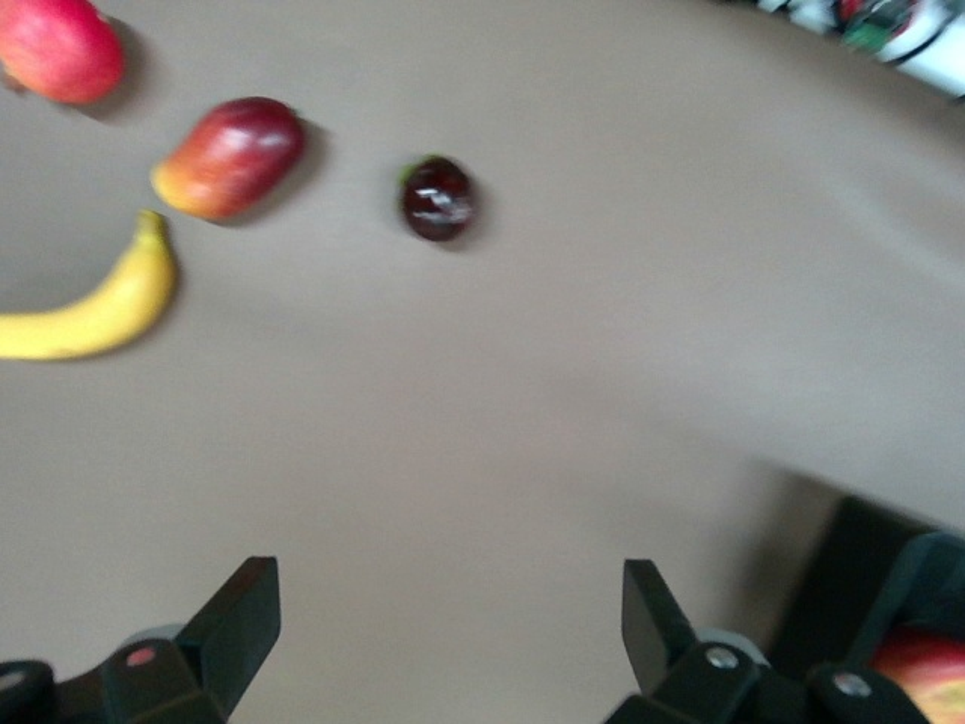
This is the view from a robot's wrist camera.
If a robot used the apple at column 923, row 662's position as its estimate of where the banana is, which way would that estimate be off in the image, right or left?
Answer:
Right
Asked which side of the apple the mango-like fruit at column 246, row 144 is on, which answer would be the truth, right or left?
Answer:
Left
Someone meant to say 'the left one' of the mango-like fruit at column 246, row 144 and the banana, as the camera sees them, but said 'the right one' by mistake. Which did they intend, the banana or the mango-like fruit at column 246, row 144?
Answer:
The banana
